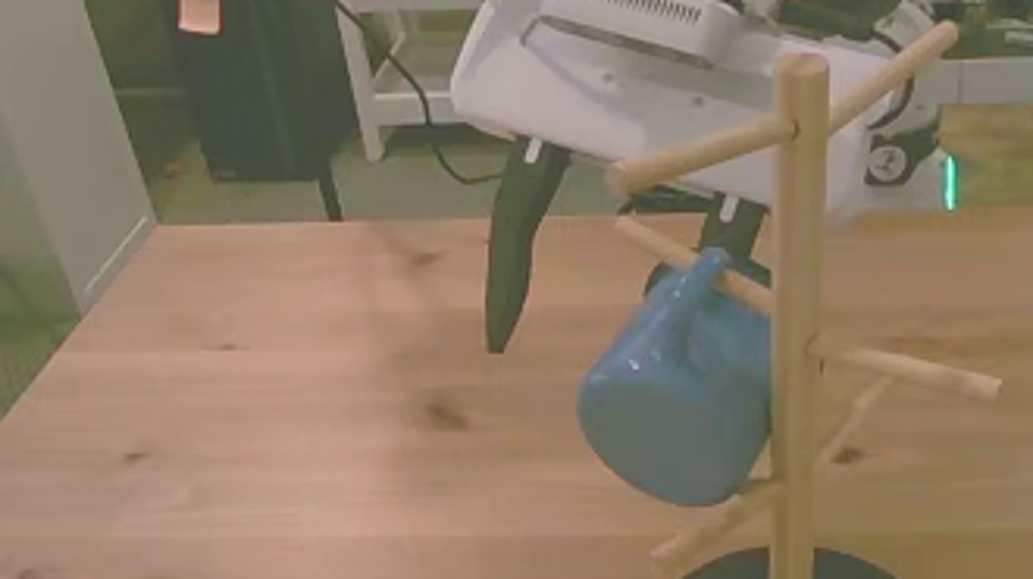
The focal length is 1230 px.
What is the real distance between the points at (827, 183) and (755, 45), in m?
0.072
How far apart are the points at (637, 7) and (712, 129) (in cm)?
6.6
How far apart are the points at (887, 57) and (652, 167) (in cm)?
12.0
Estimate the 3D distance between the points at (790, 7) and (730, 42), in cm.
3.4
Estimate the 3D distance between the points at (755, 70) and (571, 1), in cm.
9.5
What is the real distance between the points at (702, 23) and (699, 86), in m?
0.027
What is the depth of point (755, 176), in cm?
54.1
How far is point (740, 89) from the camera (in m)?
0.552
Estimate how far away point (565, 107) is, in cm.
56.9
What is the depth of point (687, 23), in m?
0.548
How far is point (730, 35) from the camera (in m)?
0.554
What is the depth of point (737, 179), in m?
0.544
